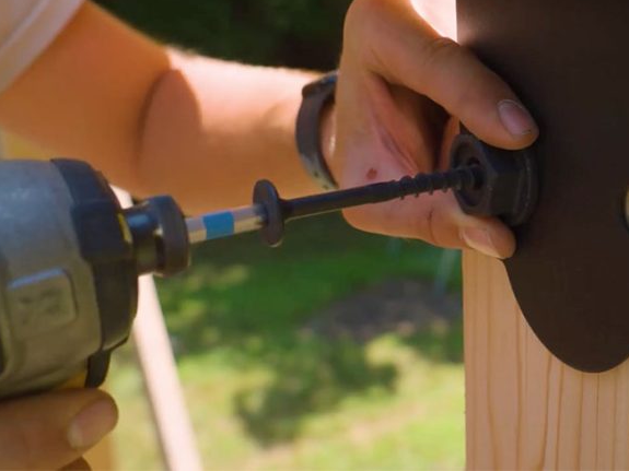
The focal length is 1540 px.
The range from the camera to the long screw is 53.9cm.
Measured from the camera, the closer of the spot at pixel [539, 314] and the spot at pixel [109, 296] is the spot at pixel [109, 296].
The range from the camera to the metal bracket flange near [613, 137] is 52.0cm.
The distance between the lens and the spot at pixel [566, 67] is 53.4cm.
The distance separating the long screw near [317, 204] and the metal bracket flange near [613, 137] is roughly 10.5cm.
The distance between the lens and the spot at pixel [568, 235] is 54.6cm.
